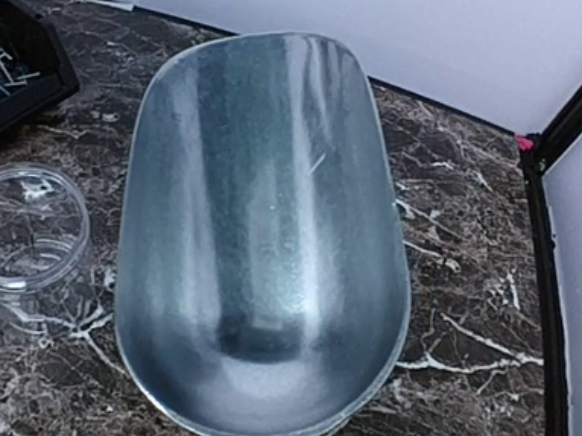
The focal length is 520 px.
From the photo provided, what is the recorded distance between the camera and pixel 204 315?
11.1cm

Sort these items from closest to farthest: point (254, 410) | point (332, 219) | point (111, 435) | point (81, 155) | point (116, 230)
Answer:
point (254, 410) → point (332, 219) → point (111, 435) → point (116, 230) → point (81, 155)

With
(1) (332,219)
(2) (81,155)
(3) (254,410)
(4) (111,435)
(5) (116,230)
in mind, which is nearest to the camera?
(3) (254,410)

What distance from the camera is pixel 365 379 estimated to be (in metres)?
0.10

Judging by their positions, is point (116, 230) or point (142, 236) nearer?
point (142, 236)

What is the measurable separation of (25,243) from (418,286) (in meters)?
0.33

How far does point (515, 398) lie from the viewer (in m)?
0.41

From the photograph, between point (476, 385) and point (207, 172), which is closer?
point (207, 172)

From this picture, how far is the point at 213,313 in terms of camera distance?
0.367 ft

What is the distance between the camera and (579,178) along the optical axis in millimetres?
577

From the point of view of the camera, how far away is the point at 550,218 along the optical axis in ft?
2.01

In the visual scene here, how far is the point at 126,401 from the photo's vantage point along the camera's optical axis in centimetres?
32.8

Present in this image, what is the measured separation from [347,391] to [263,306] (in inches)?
1.13

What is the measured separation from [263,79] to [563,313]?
532 mm

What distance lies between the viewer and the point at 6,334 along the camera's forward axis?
0.33 metres

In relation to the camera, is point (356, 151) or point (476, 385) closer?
point (356, 151)

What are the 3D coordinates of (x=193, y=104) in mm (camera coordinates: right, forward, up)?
(-24, 126, 28)

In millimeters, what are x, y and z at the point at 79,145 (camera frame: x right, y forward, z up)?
(-186, 430, 64)

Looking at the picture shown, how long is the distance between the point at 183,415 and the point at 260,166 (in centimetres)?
6.1

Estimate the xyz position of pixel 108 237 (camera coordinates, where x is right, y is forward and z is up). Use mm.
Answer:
(-143, 391, -16)

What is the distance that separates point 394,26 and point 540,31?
172mm

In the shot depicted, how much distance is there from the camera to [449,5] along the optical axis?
52.6cm

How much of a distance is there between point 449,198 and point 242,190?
1.416 feet
